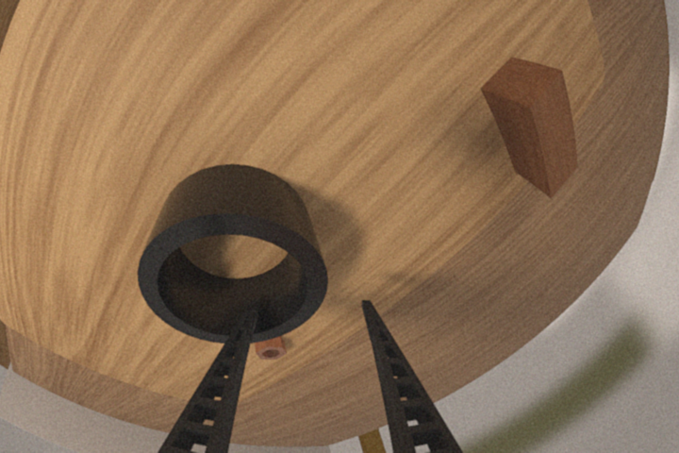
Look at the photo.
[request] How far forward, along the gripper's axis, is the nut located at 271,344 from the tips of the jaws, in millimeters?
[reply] That'd be 39mm.
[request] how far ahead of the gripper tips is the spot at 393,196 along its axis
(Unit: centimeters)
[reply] 3.0cm ahead.
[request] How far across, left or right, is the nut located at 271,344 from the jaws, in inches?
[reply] About 1.4in left.
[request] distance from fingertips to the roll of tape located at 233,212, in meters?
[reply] My estimate: 0.087m.
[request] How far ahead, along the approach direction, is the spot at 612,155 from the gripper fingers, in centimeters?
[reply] 8.2cm along the approach axis.
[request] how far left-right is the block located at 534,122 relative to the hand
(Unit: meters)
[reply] 0.121m right, approximately.
